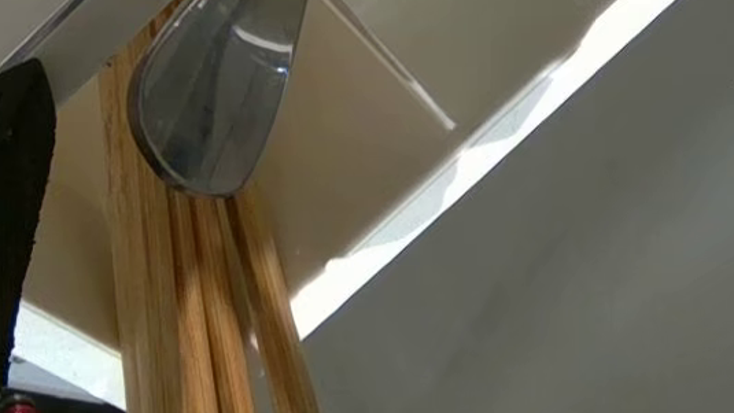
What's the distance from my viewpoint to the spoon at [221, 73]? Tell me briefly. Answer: The spoon at [221, 73] sits about 10.7cm away.
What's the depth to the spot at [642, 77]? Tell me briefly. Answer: It's 20.9cm away.
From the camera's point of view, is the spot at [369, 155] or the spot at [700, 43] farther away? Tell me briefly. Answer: That would be the spot at [700, 43].
